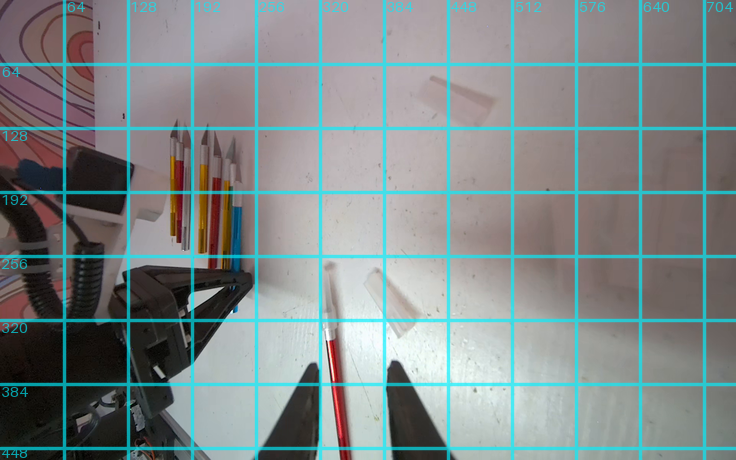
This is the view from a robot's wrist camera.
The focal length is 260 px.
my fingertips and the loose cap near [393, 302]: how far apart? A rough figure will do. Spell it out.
Eight centimetres

